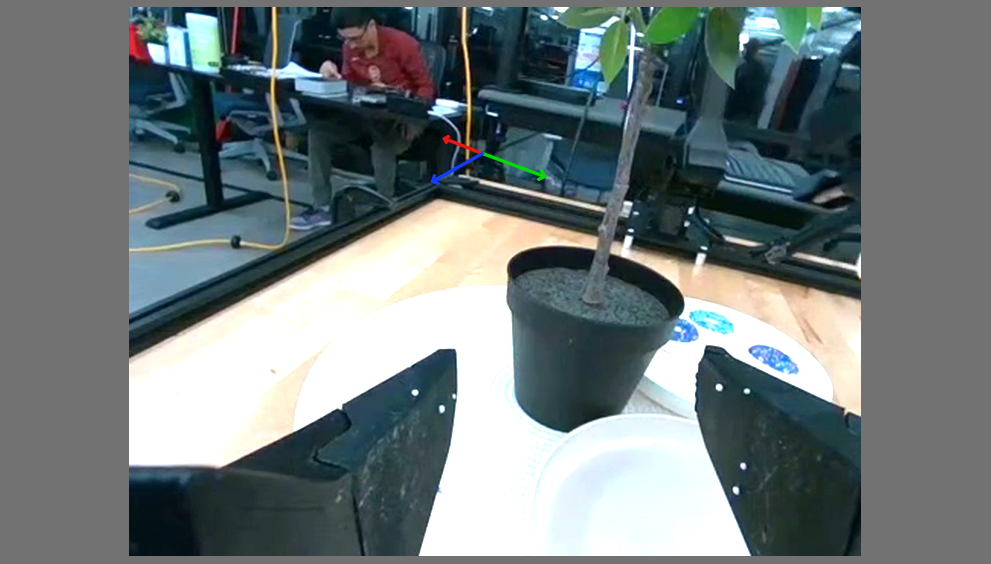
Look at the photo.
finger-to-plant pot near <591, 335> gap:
7 inches
